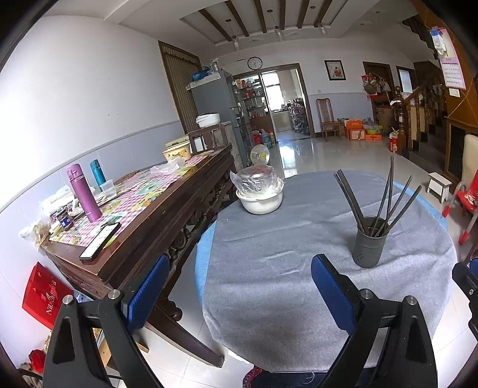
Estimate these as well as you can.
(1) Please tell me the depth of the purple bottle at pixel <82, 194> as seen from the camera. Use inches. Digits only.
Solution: 18.8
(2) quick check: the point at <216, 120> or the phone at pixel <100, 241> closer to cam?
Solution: phone at pixel <100, 241>
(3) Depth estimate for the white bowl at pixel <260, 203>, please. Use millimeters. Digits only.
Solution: 638
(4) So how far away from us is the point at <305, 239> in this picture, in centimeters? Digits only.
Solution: 49.9
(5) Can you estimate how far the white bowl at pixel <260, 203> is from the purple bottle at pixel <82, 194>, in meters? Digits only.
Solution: 0.652
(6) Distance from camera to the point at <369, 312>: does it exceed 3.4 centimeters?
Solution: Yes.
